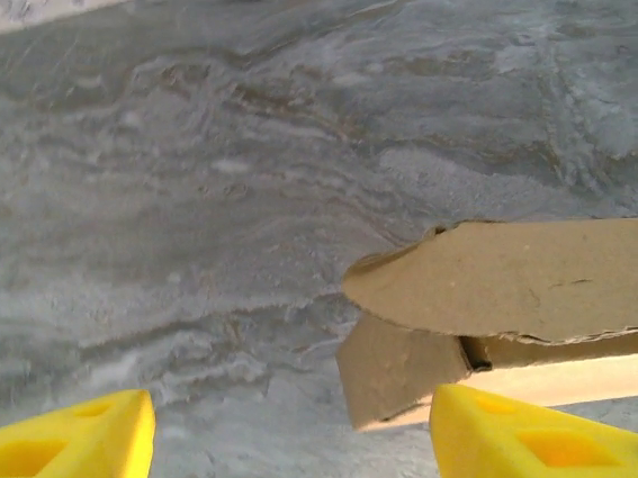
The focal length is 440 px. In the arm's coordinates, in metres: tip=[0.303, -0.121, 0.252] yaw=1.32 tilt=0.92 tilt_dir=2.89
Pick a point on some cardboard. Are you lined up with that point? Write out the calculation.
Cardboard: pixel (514, 309)
Spot straight below the gripper: (290, 452)
Gap right in the picture ≈ 0.064 m
Gap up in the picture ≈ 0.029 m
Picture right, in the arm's axes = (cos(yaw), sin(yaw)) = (cos(1.32), sin(1.32)) = (0.248, 0.969)
Picture up, in the arm's axes = (-sin(yaw), cos(yaw)) = (-0.969, 0.248)
Move = gap right · picture right + gap up · picture up = 0.064 · (0.248, 0.969) + 0.029 · (-0.969, 0.248) = (-0.012, 0.069) m
New position = tip + move = (0.303, -0.121) + (-0.012, 0.069) = (0.291, -0.052) m
Distance to move = √((-0.012)² + 0.069²) = 0.070 m
Lined up (within 0.02 m)? 0.070 ≥ 0.02, so no
